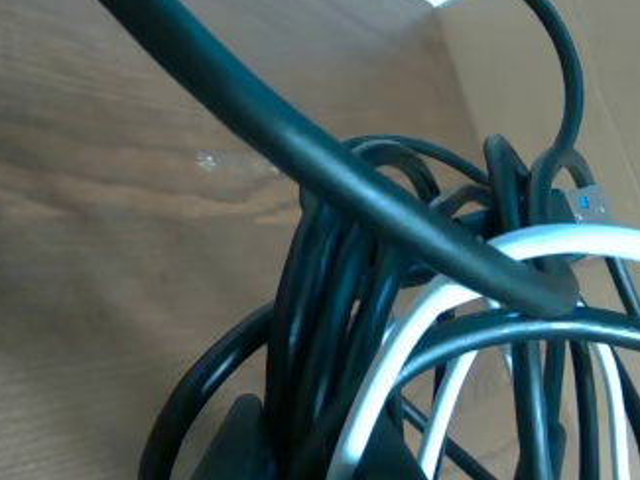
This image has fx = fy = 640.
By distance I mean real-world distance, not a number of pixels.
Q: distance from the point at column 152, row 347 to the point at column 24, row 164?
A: Roughly 12.0 cm in a straight line.
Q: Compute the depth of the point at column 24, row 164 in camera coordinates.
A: That's 32.8 cm.
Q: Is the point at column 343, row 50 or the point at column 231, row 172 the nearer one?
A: Should be the point at column 231, row 172.
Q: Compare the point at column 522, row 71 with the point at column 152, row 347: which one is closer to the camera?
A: It looks like the point at column 152, row 347 is nearer.
